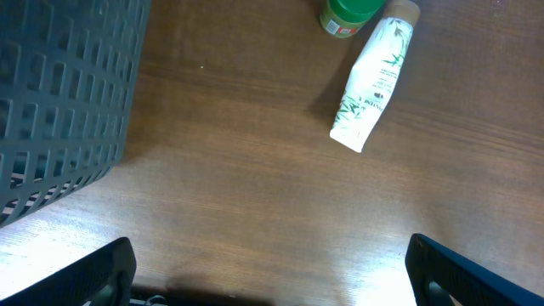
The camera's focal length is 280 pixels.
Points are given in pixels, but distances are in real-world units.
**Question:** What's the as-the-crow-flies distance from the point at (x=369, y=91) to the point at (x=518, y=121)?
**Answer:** 10.3in

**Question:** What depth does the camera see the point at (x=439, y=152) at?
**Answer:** 17.0in

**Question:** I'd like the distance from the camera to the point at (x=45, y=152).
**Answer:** 8.9in

